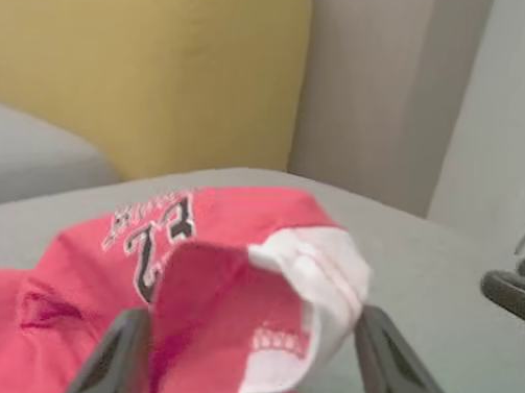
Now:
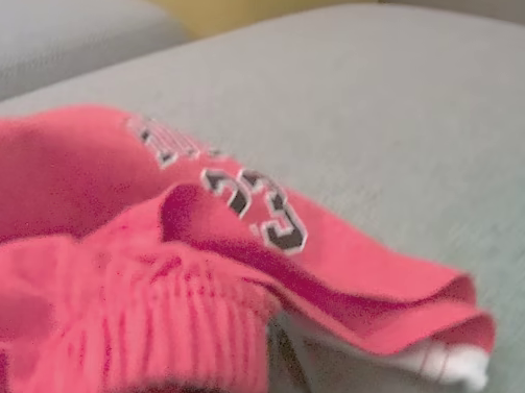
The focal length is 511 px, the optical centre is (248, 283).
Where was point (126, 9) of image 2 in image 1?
[60, 145]
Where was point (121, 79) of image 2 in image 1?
[24, 219]
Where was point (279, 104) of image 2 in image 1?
hidden
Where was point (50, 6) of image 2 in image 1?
out of view
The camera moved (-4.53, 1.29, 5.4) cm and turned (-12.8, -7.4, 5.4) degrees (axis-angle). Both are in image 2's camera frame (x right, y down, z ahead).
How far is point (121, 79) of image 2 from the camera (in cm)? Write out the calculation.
Same point in image 1: (24, 219)
Lens distortion: small
Without the rotation = (24, 219) rotated by (12.8, 7.4, -5.4) degrees = (80, 123)
Disparity in y = 123 - 79 = 44 px
Pixels from centre = 123 - 283 = -160 px
Depth = (focal length * move down - pixels from centre * move ahead) / disparity = (511 * 1.29 - (-160) * 5.4) / 44 = (659.19 - (-864)) / 44 = 1523.19 / 44 = 34.6 cm
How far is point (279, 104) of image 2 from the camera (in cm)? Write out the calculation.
Same point in image 1: hidden, so can't triangulate
Estimated depth ~ 29.2 cm
